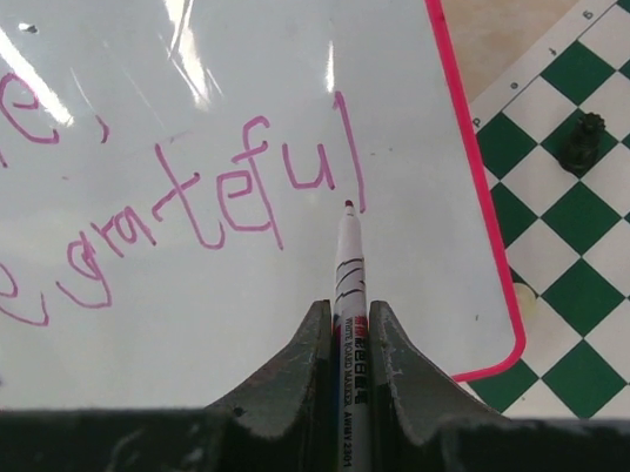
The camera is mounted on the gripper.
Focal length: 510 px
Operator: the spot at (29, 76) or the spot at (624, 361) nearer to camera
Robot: the spot at (29, 76)
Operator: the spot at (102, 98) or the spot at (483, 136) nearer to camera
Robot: the spot at (102, 98)
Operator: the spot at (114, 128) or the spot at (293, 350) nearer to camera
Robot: the spot at (293, 350)
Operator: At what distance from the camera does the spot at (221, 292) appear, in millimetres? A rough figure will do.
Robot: 286 mm or so.
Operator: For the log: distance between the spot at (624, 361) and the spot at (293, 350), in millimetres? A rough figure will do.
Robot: Straight line: 280 mm.
